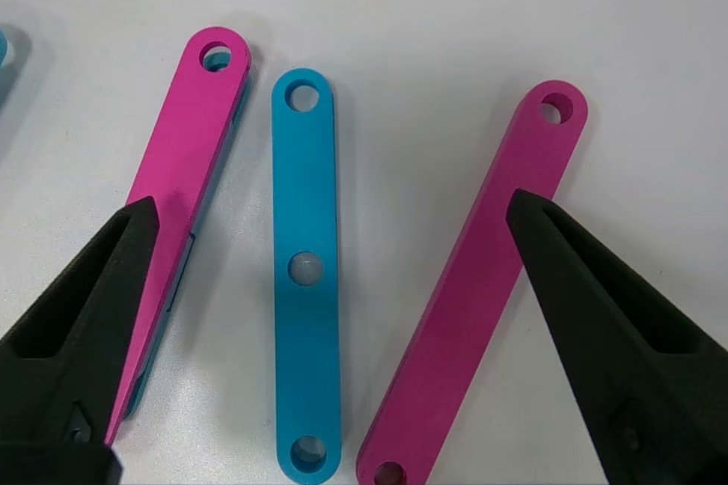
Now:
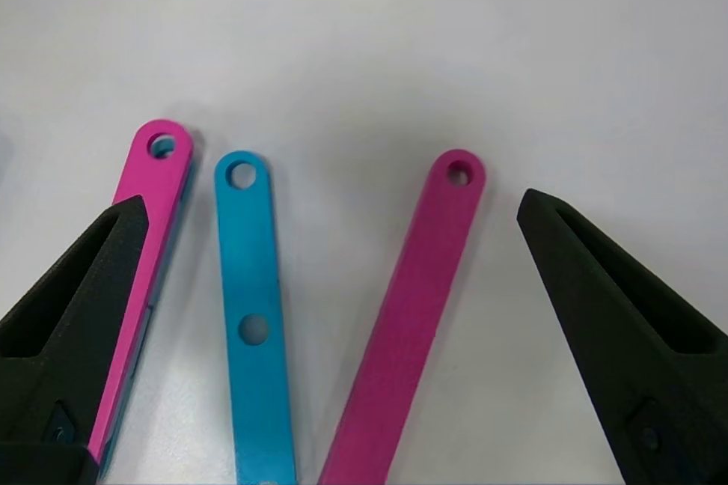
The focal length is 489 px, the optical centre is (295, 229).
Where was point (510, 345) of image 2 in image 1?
hidden
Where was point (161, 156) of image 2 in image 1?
[215, 69]
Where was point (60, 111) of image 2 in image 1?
[106, 16]
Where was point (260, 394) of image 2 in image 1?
[308, 338]
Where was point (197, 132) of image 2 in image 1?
[255, 43]
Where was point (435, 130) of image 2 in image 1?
[529, 58]
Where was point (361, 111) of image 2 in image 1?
[442, 31]
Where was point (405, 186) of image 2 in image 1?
[488, 120]
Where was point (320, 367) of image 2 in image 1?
[376, 316]
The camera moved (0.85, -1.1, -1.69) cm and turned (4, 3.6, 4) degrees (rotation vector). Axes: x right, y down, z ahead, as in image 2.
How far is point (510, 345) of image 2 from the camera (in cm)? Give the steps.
In image 1: hidden, so can't triangulate
Estimated depth: about 15.7 cm
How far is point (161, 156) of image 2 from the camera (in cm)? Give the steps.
In image 1: (215, 69)
Lens distortion: small
With the camera's turn undone = (215, 69) rotated by (-4, -3.6, -4) degrees = (175, 111)
Disparity in y = 111 - 156 = -45 px
Pixels from centre = 111 - 229 = -118 px
Depth = (focal length * move down - pixels from centre * move ahead) / disparity = (489 * (-1.1) - (-118) * (-1.69)) / (-45) = (-537.9 - 199.42) / (-45) = -737.32 / (-45) = 16.4 cm
